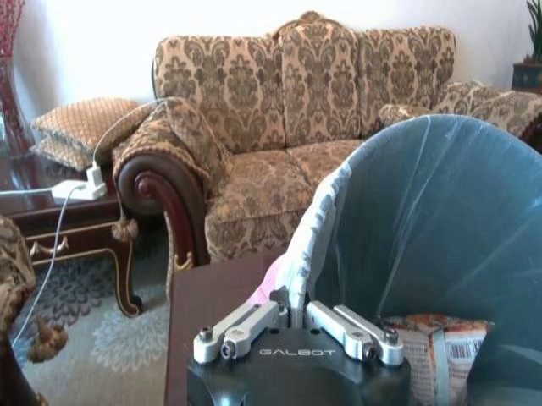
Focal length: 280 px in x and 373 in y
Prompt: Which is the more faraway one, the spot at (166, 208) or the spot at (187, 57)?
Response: spot at (187, 57)

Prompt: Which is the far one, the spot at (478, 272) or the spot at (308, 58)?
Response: spot at (308, 58)

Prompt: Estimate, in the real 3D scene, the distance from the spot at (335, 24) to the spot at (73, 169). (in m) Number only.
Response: 1.71

